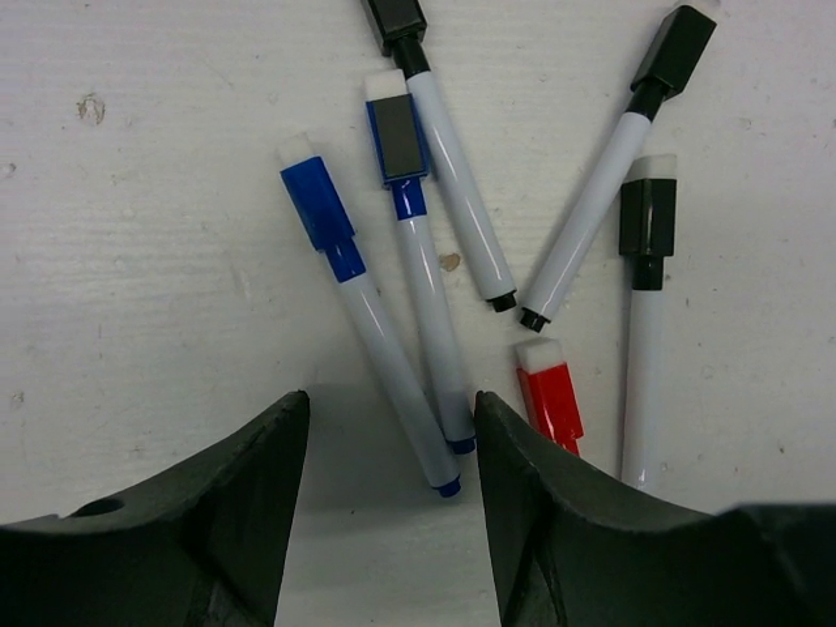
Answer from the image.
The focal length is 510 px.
fingertips to the black cap seen at [396, 20] along approach axis: 6.9 centimeters
the blue cap seen at [320, 209] ahead of fingertips along the gripper's axis: 3.2 centimeters
the thin white pen barrel seen at [463, 199] L/R of the fingertips: Right
camera range to the thin white pen barrel seen at [463, 199]: 14.6 centimeters
the blue cap seen at [320, 209] side relative to gripper (left/right): Left
